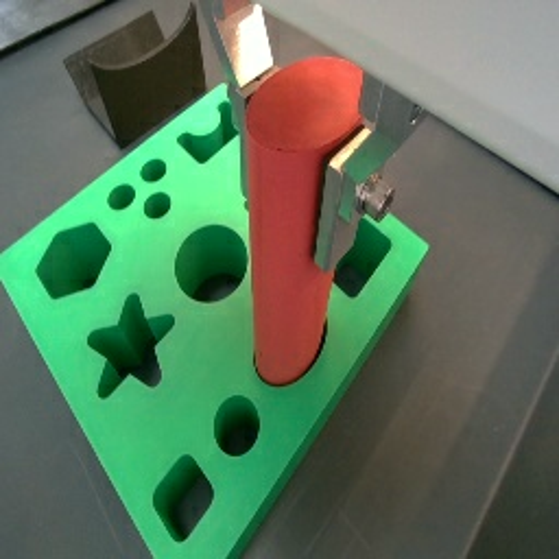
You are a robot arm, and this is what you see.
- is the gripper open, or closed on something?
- closed on something
- Judging by depth only, is the tall red-orange peg at column 291, row 219 nearer to the viewer than the green block at column 132, row 274? Yes or no?
- yes
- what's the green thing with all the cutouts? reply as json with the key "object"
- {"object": "shape-sorting board"}
- Can you estimate how far the tall red-orange peg at column 291, row 219 is from pixel column 422, row 346?
- 0.188 metres
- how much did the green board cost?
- can't tell from the photo
